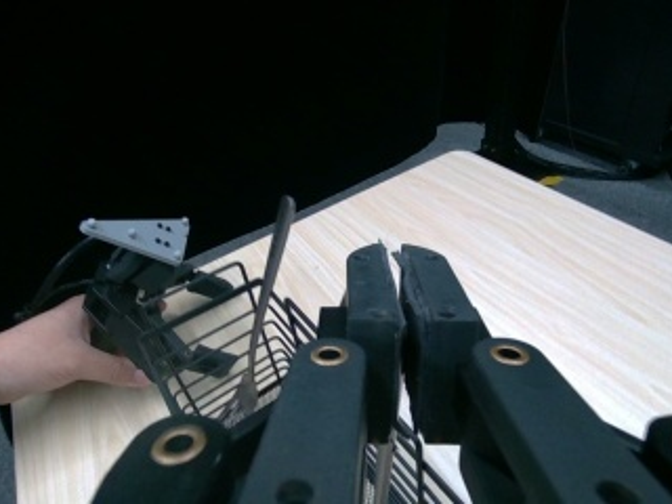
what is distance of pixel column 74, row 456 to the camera It's 0.360m away.
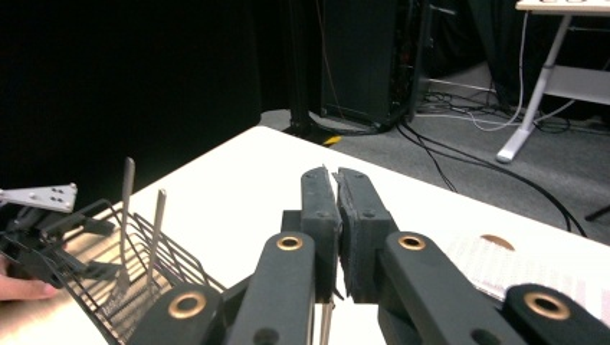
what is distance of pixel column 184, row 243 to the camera It's 0.470m away.
